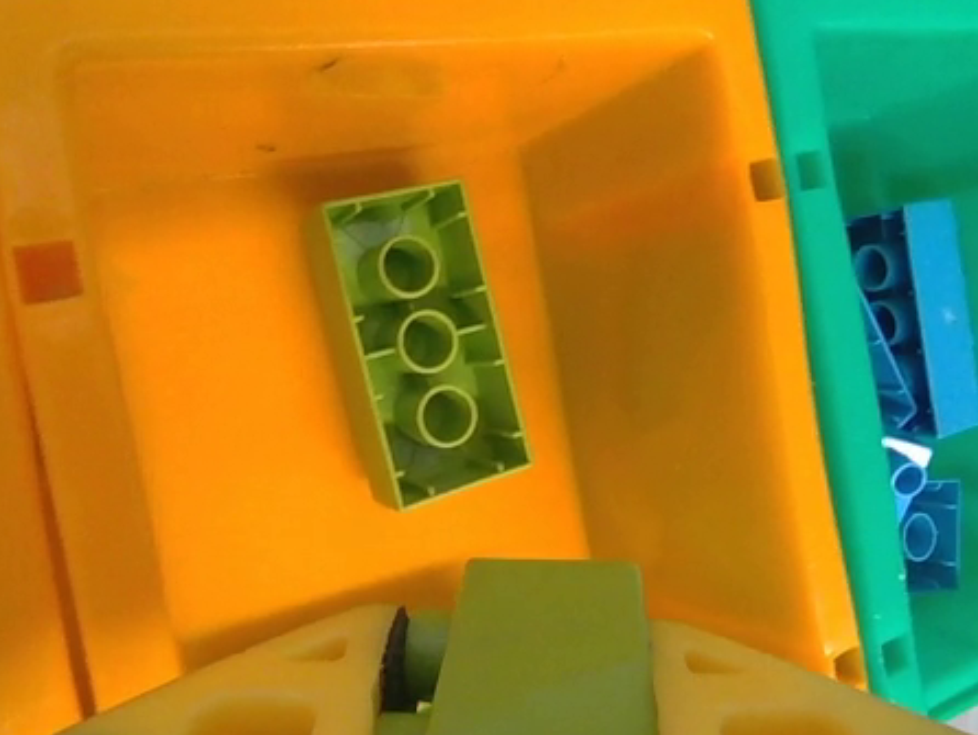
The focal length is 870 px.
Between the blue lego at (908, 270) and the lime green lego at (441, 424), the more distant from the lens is the blue lego.
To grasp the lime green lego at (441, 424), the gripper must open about 3.1 cm.
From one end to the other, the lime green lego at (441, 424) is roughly 6.3 cm.
